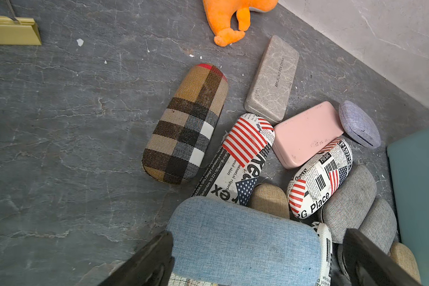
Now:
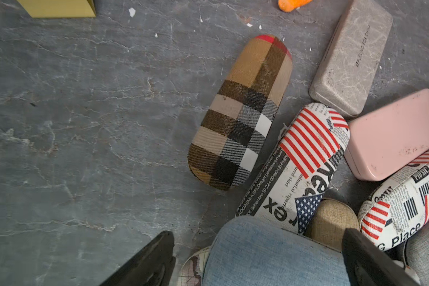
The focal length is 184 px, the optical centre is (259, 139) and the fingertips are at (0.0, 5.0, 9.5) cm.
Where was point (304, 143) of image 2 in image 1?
[240, 142]
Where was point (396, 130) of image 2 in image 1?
[307, 129]
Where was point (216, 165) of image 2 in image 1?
[169, 162]
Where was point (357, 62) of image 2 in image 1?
[276, 84]
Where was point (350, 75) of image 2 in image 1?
[271, 93]
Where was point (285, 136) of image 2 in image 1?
[226, 139]
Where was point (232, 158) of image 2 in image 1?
[182, 156]
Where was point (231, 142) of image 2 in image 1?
[180, 144]
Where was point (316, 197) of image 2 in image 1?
[252, 180]
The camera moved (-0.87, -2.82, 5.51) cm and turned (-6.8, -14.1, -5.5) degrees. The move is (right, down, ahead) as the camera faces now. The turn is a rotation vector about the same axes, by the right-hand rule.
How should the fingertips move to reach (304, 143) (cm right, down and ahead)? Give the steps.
Same point in image 1: (240, 142)
Lens distortion: small
With the camera's turn undone = (240, 142) rotated by (6.8, 14.1, 5.5) degrees = (286, 120)
Disparity in y = 120 - 143 = -23 px
Pixels from centre = 120 - 139 = -19 px
Depth = (focal length * move down - pixels from centre * move ahead) / disparity = (184 * (-2.82) - (-19) * 5.51) / (-23) = (-518.88 - (-104.69)) / (-23) = -414.19 / (-23) = 18.0 cm
Right of the camera = (x - centre x) * depth / focal length = (304 - 259) * 18.0 / 184 = 4.4 cm
Down from the camera = (y - centre y) * depth / focal length = (143 - 139) * 18.0 / 184 = 0.4 cm
Offset = (right, down, depth) - fingertips = (4.4, 0.4, 18.0) - (0.0, 5.0, 9.5) = (4.4, -4.6, 8.5) cm
If I closed now, would that point be between the fingertips? no
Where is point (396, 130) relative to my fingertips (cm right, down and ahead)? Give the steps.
Same point in image 1: (307, 129)
Lens distortion: small
With the camera's turn undone = (307, 129) rotated by (6.8, 14.1, 5.5) degrees = (363, 112)
Disparity in x = 363 - 396 = -33 px
Pixels from centre = 363 - 259 = 104 px
Depth = (focal length * move right - pixels from centre * move ahead) / disparity = (184 * (-0.87) - 104 * 5.51) / (-33) = (-160.08 - 573.04) / (-33) = -733.12 / (-33) = 22.2 cm
Right of the camera = (x - centre x) * depth / focal length = (396 - 259) * 22.2 / 184 = 16.5 cm
Down from the camera = (y - centre y) * depth / focal length = (130 - 139) * 22.2 / 184 = -1.1 cm
Offset = (right, down, depth) - fingertips = (16.5, -1.1, 22.2) - (0.0, 5.0, 9.5) = (16.5, -6.1, 12.7) cm
If I closed now, would that point be between the fingertips? no
